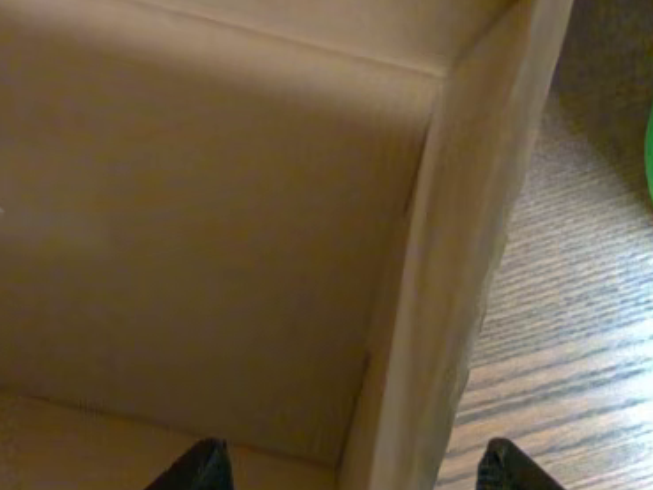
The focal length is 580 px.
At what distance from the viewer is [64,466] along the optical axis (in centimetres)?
17.5

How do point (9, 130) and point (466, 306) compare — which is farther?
point (9, 130)

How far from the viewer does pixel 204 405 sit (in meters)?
0.195

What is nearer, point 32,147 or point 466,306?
point 466,306

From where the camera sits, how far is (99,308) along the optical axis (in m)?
0.194

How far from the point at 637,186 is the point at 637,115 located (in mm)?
22

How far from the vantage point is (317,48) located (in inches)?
6.99

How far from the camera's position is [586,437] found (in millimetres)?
186

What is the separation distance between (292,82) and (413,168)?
0.046m

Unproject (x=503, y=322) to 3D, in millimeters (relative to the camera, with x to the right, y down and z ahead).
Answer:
(58, 25, 184)

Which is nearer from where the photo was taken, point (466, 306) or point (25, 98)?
point (466, 306)

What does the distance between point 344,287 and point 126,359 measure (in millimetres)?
77

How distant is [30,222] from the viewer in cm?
19.3

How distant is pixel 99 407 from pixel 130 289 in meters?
0.043

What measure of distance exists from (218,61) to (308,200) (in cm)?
5.1

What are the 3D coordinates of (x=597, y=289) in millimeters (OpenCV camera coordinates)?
(88, 14, 180)

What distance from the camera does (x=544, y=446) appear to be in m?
0.188

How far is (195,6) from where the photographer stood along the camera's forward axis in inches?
6.98

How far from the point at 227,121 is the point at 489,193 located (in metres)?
0.114

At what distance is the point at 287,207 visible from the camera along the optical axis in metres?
0.185

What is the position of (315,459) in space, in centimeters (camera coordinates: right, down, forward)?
(-0.3, 7.3, 19.5)
